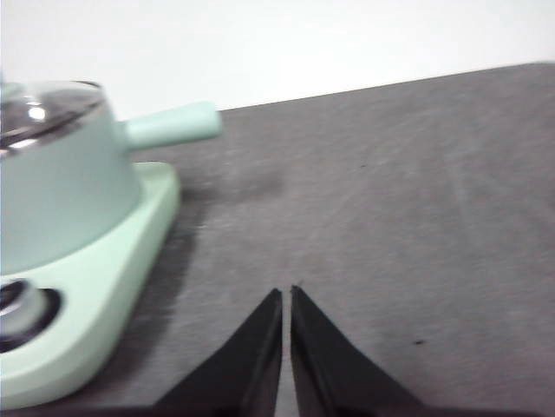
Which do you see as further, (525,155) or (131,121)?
(525,155)

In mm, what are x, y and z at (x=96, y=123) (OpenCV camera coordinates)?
(-137, -61, 286)

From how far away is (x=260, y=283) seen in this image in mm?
307

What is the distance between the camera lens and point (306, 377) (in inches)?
3.63

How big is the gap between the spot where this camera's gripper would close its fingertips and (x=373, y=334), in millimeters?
148

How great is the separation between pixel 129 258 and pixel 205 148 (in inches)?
12.30

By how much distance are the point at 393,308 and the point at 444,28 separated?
1.695 ft

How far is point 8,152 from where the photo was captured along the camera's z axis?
0.800ft

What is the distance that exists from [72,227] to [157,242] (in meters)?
0.064

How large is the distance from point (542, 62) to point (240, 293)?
2.080 feet

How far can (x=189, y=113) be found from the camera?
319 mm

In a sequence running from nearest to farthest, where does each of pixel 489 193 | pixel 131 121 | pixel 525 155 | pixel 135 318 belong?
pixel 135 318 → pixel 131 121 → pixel 489 193 → pixel 525 155

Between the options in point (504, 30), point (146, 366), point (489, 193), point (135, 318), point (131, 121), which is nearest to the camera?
point (146, 366)

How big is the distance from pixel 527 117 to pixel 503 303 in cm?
31.4

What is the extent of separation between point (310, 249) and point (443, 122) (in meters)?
0.286

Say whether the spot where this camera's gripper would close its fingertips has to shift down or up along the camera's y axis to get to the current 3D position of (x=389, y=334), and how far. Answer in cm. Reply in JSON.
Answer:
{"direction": "down", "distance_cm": 5.1}

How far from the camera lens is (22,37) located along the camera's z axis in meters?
0.650

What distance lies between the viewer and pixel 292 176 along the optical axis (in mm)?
448

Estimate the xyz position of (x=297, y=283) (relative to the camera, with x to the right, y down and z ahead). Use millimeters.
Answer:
(10, 59, 301)

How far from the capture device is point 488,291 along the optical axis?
264 millimetres

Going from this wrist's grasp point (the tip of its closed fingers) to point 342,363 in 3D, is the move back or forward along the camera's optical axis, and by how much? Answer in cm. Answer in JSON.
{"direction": "back", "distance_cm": 4.4}

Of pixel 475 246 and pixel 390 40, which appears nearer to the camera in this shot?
pixel 475 246

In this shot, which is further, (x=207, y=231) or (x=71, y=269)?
(x=207, y=231)

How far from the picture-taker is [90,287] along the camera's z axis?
251 mm

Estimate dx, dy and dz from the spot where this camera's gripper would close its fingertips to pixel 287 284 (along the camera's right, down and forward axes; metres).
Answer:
(0.001, 0.030, 0.178)

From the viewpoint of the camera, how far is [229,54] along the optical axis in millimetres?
647

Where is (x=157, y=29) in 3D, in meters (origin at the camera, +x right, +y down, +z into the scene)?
(-0.204, -0.286, 0.631)
